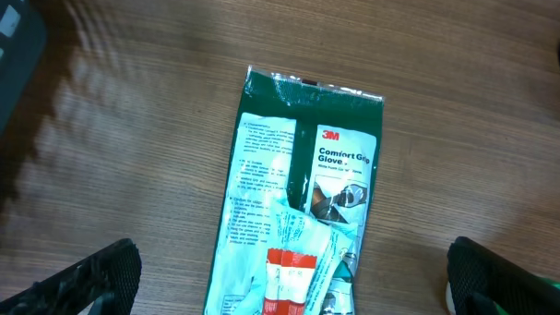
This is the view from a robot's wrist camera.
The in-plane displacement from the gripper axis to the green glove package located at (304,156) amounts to 0.3 inches to the right and 2.1 inches down.
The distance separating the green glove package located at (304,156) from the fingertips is 7.0 inches.
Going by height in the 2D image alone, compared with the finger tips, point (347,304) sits lower.
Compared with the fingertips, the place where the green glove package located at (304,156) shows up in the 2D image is higher.
